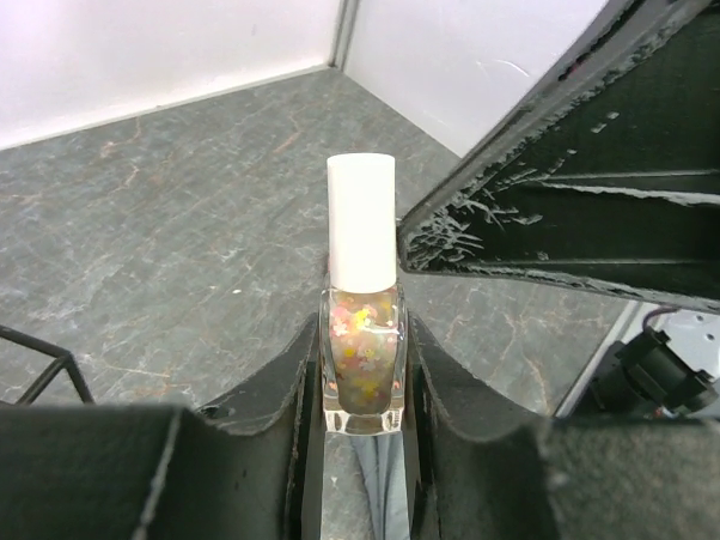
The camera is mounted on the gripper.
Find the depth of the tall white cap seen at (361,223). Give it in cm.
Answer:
10.3 centimetres
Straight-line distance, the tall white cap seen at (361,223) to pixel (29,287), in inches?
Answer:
20.4 inches
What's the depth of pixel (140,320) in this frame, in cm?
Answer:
49.6 centimetres
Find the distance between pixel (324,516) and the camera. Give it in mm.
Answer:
415 millimetres
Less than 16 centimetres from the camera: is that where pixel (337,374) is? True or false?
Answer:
true
